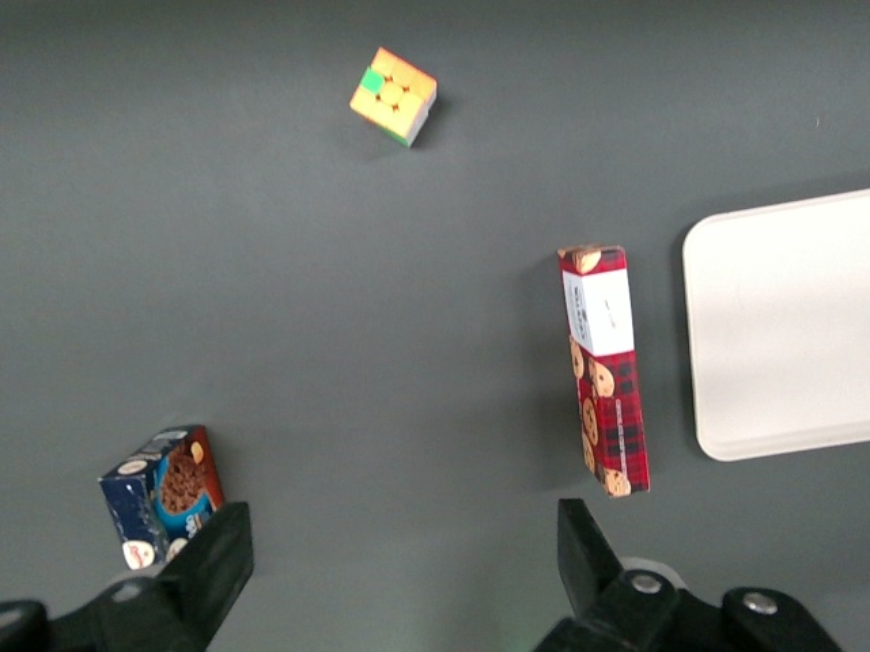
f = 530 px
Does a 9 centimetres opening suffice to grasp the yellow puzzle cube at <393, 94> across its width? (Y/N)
Y
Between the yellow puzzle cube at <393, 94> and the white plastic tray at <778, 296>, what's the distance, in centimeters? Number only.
43.6
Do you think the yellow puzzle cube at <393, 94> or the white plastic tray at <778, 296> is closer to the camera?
yellow puzzle cube
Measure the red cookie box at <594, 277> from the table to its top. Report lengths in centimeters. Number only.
9.0
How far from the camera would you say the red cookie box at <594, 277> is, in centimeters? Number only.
46.2
